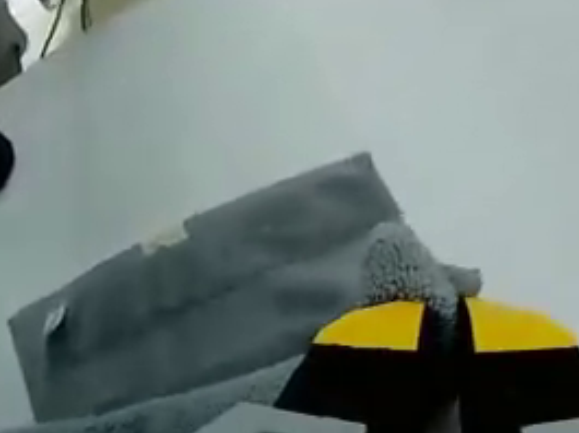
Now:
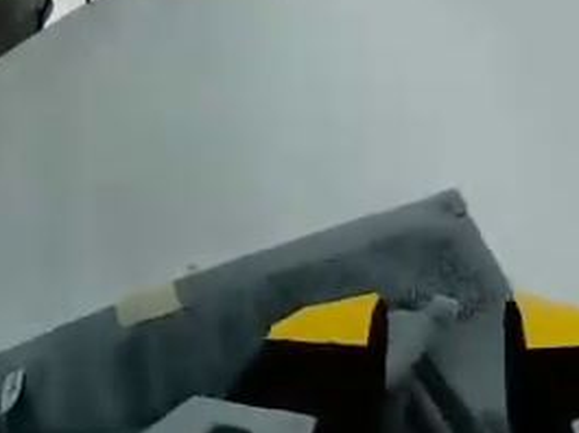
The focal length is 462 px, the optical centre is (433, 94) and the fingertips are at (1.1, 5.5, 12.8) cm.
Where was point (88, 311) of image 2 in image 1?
[119, 251]
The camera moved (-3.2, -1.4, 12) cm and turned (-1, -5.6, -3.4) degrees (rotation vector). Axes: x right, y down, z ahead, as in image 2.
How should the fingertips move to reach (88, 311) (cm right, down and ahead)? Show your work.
In image 1: (119, 251)
Lens distortion: too large to triangulate
Estimated depth ≈ 17.1 cm
Right of the camera ≈ -18.1 cm
Down from the camera ≈ 11.4 cm
From the fingertips = (right, down, depth) - fingertips = (-18.1, 11.4, 17.1) - (1.1, 5.5, 12.8) = (-19.2, 5.9, 4.3) cm
Is that point where the fingertips would close? no
